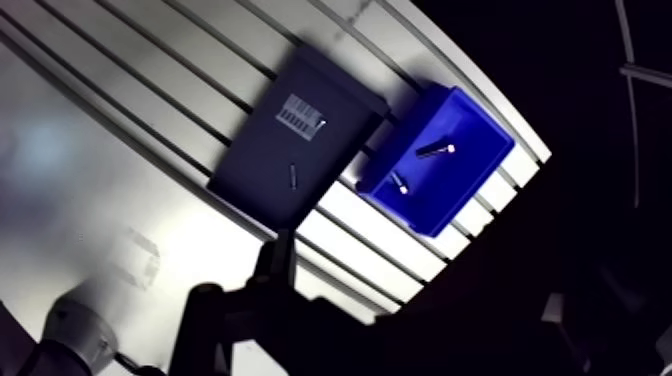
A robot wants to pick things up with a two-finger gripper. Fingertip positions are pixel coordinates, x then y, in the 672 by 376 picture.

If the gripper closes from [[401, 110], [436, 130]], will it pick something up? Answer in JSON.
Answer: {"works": true}

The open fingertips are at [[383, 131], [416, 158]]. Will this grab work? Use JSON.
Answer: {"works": true}

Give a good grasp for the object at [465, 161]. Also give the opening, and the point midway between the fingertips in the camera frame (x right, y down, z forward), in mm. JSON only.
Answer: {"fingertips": [[404, 108], [430, 137]], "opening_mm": 45, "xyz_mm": [107, -76, 413]}

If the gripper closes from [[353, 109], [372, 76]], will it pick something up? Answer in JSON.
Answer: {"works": true}

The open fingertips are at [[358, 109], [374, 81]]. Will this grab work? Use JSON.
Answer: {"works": true}

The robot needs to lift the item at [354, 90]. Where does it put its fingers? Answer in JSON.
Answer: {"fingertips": [[346, 96], [360, 75]]}

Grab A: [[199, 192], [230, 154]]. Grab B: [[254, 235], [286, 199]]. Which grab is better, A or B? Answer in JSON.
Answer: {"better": "A", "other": "off_balance"}

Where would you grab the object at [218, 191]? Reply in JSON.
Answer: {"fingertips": [[228, 208], [246, 194]]}

